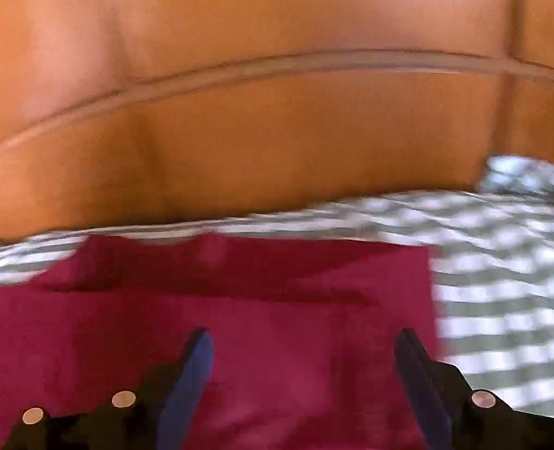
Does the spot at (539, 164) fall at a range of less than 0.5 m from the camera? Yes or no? yes
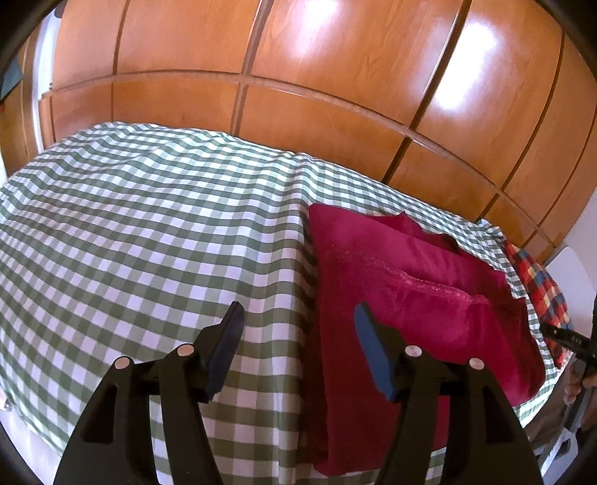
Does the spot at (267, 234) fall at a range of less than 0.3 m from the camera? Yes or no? yes
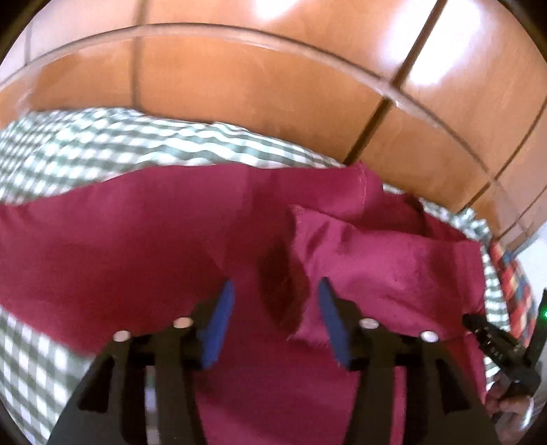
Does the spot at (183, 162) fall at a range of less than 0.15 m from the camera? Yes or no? no
